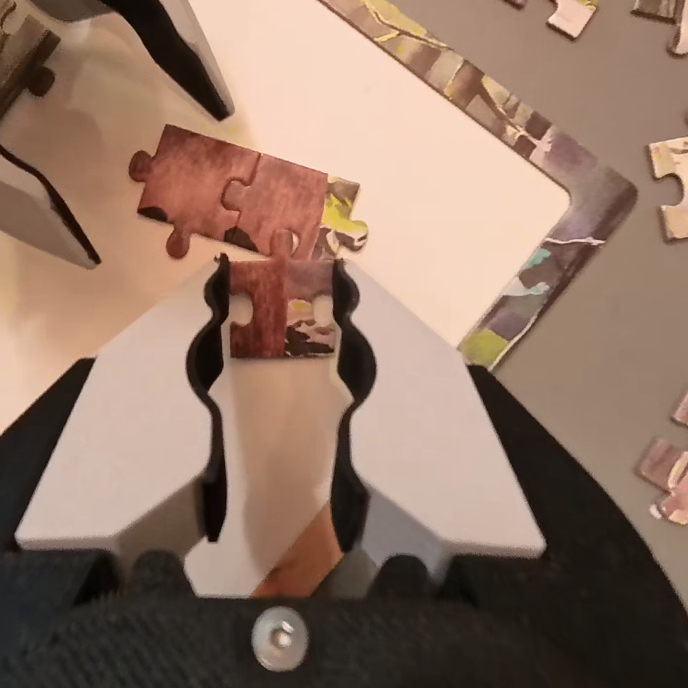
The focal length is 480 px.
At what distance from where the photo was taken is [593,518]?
7.3 centimetres

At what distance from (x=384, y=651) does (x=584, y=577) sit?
0.094ft

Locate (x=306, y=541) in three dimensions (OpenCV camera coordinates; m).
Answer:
(-0.014, 0.064, 0.164)

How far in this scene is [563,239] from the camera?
0.161 metres

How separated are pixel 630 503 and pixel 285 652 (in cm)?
14.9

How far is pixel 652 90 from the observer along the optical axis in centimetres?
16.0

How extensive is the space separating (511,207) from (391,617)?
0.450 ft

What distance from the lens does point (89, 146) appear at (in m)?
0.150

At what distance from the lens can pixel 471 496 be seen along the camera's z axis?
73 mm

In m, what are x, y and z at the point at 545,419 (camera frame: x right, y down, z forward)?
(0.062, 0.023, 0.166)

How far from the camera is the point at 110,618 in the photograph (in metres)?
0.051

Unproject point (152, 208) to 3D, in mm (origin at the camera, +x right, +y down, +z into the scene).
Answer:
(-65, -46, 153)

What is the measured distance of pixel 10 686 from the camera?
0.045 meters

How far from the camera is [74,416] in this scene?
76 millimetres

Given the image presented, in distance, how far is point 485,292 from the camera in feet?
0.530
